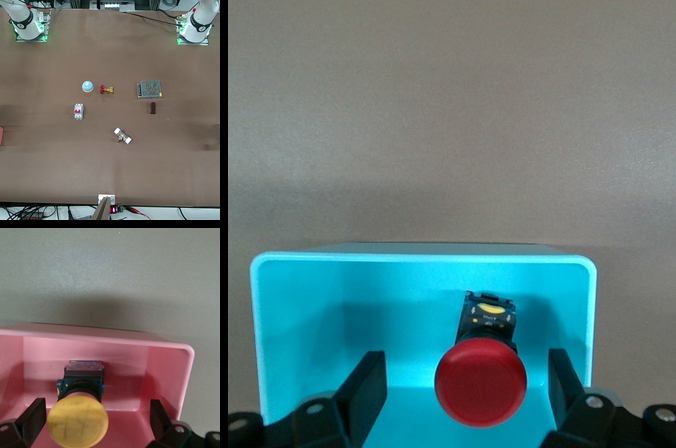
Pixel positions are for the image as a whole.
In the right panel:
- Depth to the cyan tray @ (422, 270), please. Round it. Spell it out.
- nine inches
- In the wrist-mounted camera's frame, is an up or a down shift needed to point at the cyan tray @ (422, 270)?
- up
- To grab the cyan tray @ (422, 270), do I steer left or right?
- left
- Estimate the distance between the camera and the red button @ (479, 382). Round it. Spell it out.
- six inches
